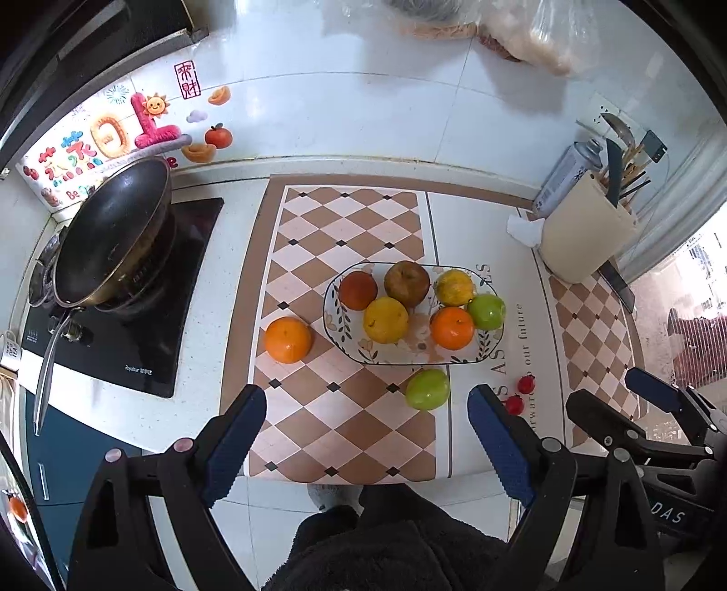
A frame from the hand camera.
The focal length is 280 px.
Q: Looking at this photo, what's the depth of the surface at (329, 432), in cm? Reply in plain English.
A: Along the camera's viewing axis, the surface at (329, 432) is 35.4 cm out.
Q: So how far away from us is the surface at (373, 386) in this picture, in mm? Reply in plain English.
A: The surface at (373, 386) is at a depth of 384 mm.
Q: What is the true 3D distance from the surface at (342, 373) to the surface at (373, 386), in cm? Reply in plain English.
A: The direct distance between the surface at (342, 373) and the surface at (373, 386) works out to 4.8 cm.
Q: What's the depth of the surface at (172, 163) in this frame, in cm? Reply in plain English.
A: Relative to the camera, the surface at (172, 163) sits at a depth of 45.9 cm.
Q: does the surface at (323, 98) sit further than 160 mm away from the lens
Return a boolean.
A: True
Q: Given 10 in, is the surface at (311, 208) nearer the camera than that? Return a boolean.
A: False
